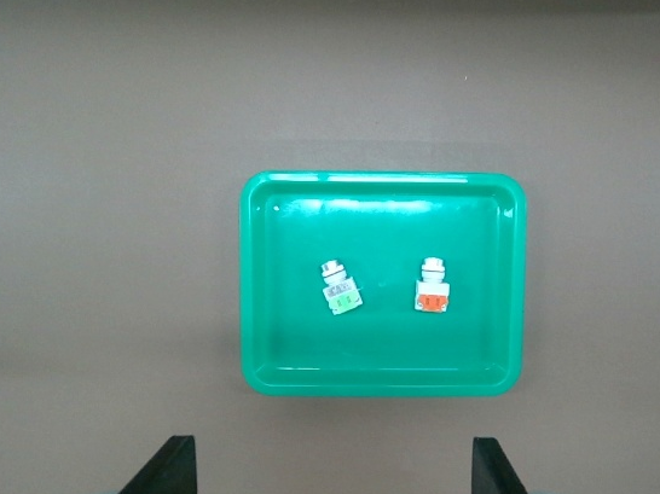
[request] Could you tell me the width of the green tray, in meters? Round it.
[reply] 0.33 meters
